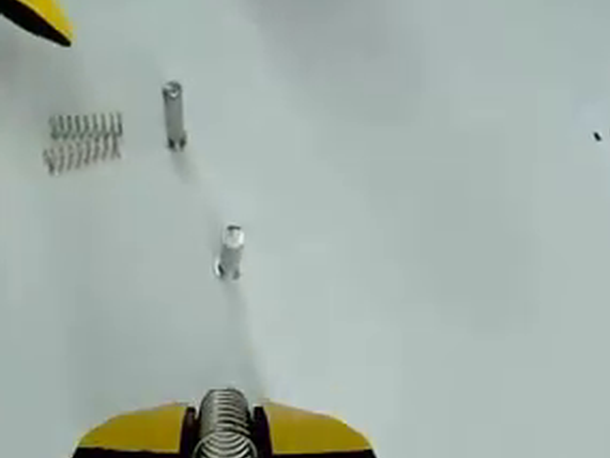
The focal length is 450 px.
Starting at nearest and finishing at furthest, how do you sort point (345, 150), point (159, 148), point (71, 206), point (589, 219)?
point (71, 206) < point (159, 148) < point (345, 150) < point (589, 219)

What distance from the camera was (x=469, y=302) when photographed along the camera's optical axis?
0.963 feet

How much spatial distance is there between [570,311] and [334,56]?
27.6 cm

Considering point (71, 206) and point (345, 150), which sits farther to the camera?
point (345, 150)

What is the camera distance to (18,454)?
19.8 centimetres

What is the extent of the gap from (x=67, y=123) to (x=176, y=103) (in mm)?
99

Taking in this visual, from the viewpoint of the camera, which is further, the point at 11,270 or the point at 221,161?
the point at 221,161

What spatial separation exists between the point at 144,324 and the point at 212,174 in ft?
0.35

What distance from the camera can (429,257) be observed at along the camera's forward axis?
11.77 inches

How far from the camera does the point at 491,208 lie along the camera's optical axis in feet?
1.07

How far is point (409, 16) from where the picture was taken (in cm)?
39.2

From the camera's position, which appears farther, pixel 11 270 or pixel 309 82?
pixel 309 82

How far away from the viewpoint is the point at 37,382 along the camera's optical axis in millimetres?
217

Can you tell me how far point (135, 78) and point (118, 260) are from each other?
141 mm

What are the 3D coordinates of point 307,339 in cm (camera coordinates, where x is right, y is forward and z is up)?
(0.3, 26.2, -6.4)

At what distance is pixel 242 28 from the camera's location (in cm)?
34.4

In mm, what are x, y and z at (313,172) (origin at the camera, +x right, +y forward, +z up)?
(6, 304, 38)

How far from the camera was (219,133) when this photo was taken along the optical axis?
0.987 ft

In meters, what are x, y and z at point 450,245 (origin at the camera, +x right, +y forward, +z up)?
(0.102, 0.306, -0.011)

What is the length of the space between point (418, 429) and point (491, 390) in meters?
0.06

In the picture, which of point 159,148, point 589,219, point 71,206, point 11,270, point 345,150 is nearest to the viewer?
point 11,270

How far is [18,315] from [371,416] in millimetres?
219

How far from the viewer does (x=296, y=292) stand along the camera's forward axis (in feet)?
0.89
